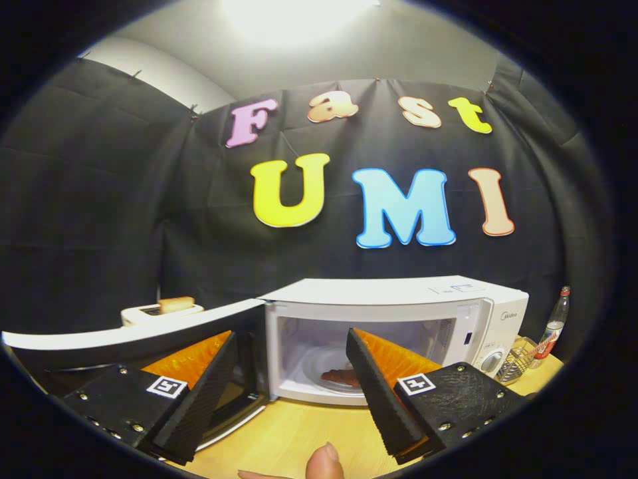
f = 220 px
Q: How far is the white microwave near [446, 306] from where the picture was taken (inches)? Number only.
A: 8.1
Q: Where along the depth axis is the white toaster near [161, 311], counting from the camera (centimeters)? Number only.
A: 36.9
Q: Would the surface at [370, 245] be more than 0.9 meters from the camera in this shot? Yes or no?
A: No.
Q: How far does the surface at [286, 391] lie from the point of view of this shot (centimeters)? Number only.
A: 24.5
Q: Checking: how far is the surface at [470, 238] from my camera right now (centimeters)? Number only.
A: 60.3
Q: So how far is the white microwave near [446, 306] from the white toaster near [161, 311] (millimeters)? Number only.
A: 533
